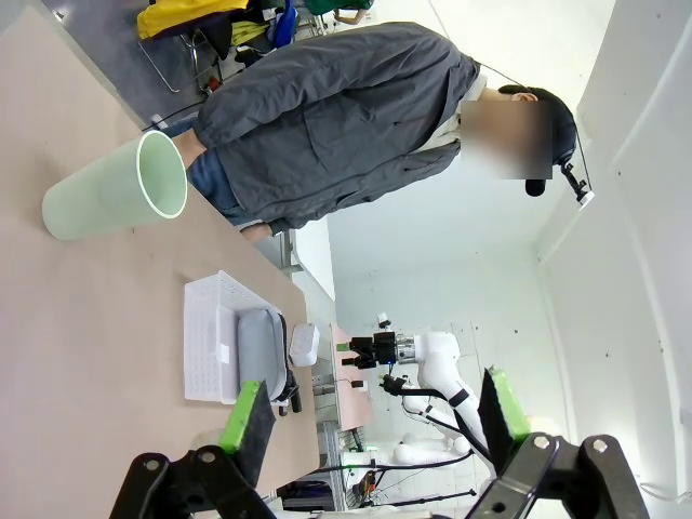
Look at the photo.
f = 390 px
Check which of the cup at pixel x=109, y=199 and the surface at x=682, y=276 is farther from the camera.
the surface at x=682, y=276

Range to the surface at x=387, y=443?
323.5 centimetres

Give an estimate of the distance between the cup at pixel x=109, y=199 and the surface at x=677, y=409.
262.4 centimetres

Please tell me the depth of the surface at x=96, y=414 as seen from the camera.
36.5 centimetres

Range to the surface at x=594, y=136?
241.5 centimetres

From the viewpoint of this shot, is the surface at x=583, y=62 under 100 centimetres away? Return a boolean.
false

